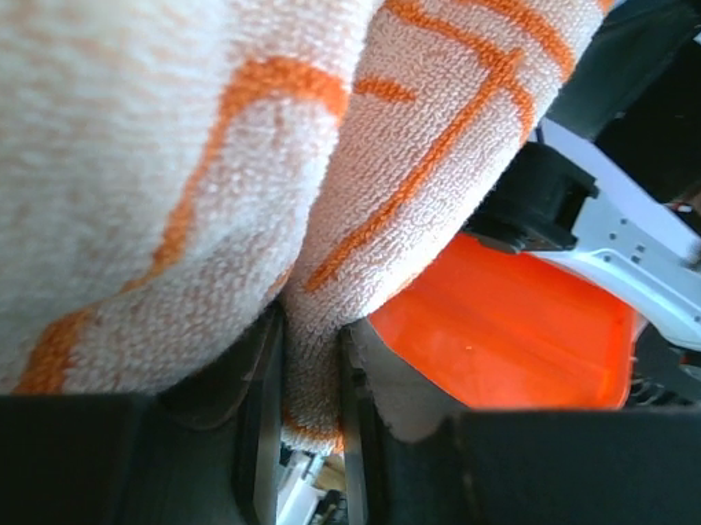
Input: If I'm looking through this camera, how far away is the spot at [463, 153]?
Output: about 121 mm
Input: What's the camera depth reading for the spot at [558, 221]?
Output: about 432 mm
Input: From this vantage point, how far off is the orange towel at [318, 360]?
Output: about 124 mm
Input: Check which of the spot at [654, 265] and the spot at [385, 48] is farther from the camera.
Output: the spot at [654, 265]
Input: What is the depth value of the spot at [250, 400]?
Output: about 78 mm
